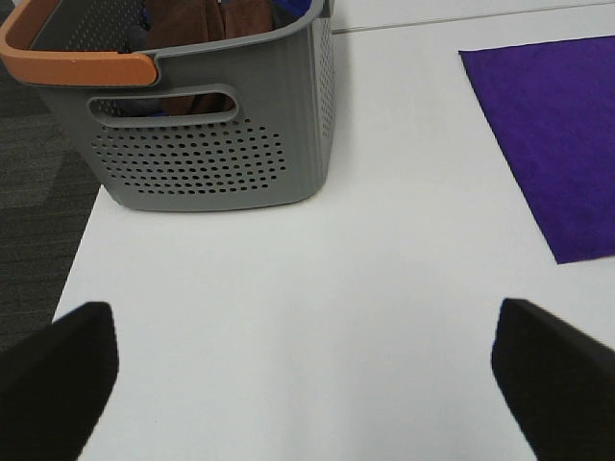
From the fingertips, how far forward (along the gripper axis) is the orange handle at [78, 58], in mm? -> 260
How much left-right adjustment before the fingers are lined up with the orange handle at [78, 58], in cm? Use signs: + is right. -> -16
